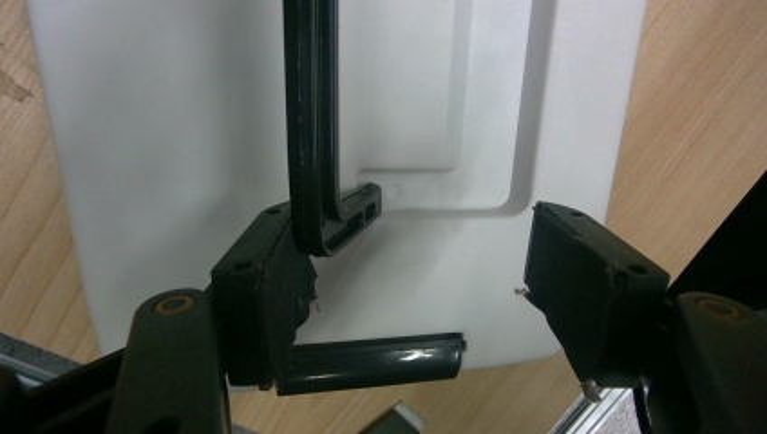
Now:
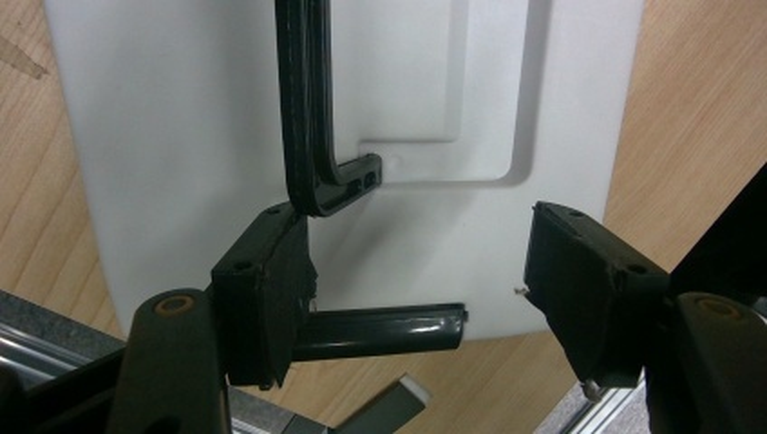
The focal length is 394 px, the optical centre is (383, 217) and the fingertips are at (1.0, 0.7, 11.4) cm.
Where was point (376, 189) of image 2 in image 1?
[376, 220]
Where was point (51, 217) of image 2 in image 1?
[30, 246]
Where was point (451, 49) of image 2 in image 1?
[452, 81]
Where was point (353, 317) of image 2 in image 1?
[350, 348]
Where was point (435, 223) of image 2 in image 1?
[434, 252]
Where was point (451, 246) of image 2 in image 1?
[450, 276]
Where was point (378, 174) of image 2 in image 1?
[378, 204]
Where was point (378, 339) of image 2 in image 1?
[375, 367]
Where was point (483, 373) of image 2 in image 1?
[478, 399]
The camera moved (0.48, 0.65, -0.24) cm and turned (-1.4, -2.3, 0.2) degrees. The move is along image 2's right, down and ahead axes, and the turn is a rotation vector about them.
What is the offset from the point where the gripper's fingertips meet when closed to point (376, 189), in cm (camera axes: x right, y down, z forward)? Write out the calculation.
Same point in image 1: (376, 220)
Lens distortion: small
Without the rotation = (376, 220) rotated by (1.4, 2.3, -0.2) degrees = (392, 210)
Shift in y = 210 - 189 = 21 px
Pixels from centre = 210 - 217 = -7 px
Depth = (focal length * move down - pixels from centre * move ahead) / shift = (394 * 0.65 - (-7) * (-0.24)) / 21 = (256.1 - 1.68) / 21 = 254.42 / 21 = 12.1 cm
Right of the camera = (x - centre x) * depth / focal length = (376 - 383) * 12.1 / 394 = -0.2 cm
Down from the camera = (y - centre y) * depth / focal length = (189 - 217) * 12.1 / 394 = -0.9 cm
Offset = (right, down, depth) - fingertips = (-0.2, -0.9, 12.1) - (1.0, 0.7, 11.4) = (-1.2, -1.6, 0.7) cm
Is that point where the fingertips would close? maybe
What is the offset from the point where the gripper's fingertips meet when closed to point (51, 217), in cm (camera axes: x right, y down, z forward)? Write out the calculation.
Same point in image 1: (30, 246)
Lens distortion: small
Without the rotation = (30, 246) rotated by (1.4, 2.3, -0.2) degrees = (58, 237)
Shift in y = 237 - 217 = 20 px
Pixels from centre = 237 - 217 = 20 px
Depth = (focal length * move down - pixels from centre * move ahead) / shift = (394 * 0.65 - 20 * (-0.24)) / 20 = (256.1 - (-4.8)) / 20 = 260.9 / 20 = 13.0 cm
Right of the camera: about -11.1 cm
Down from the camera: about 0.0 cm
Offset = (right, down, depth) - fingertips = (-11.1, 0.0, 13.0) - (1.0, 0.7, 11.4) = (-12.1, -0.7, 1.6) cm
Is that point where the fingertips would close? no
